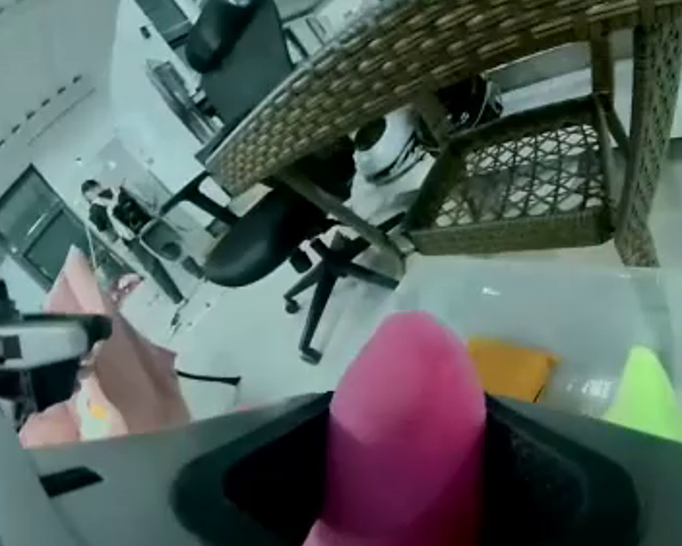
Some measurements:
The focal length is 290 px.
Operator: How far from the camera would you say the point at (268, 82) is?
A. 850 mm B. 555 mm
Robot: A. 850 mm
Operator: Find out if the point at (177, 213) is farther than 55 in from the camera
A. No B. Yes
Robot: B. Yes
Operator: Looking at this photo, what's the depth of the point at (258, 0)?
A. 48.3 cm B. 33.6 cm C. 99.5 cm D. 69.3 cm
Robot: D. 69.3 cm
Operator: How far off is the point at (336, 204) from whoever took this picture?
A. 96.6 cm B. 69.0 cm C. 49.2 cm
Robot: C. 49.2 cm
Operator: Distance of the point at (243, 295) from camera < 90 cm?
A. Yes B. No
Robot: B. No
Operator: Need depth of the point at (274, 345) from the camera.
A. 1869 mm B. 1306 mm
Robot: B. 1306 mm
